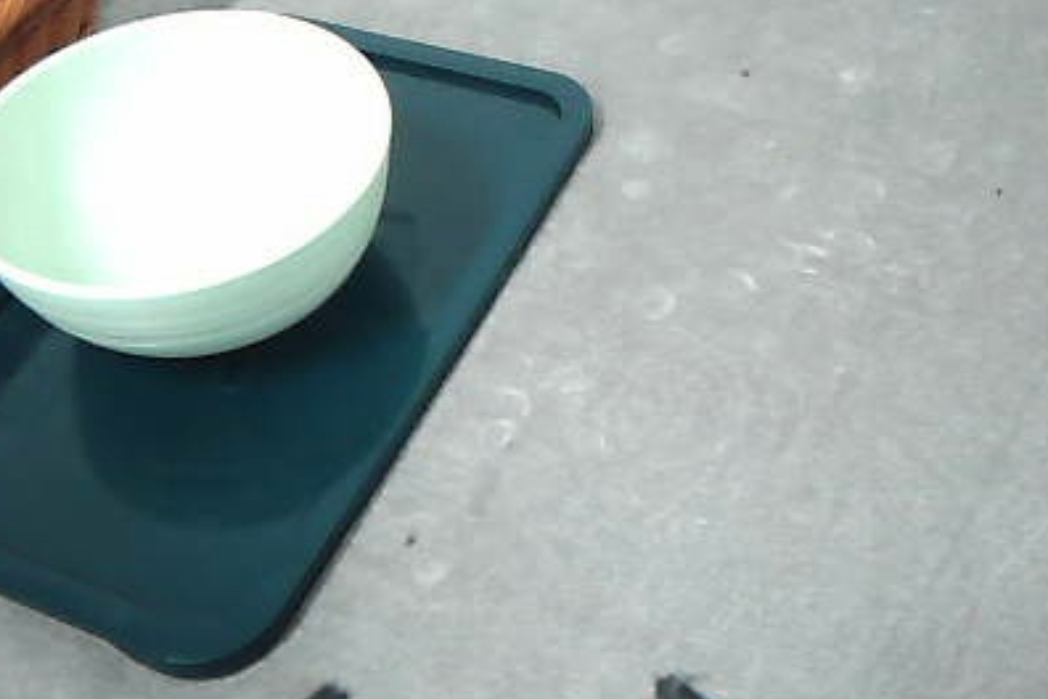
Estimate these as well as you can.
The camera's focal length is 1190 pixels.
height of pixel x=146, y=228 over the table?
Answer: 1.6cm
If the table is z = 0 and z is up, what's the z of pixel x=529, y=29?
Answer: 0.0cm
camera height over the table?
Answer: 29.1cm
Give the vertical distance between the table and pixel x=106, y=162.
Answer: 3.2cm
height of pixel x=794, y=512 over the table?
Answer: 0.0cm
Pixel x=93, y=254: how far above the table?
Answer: 2.0cm
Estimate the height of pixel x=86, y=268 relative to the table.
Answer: 2.0cm
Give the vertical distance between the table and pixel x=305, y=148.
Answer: 3.1cm
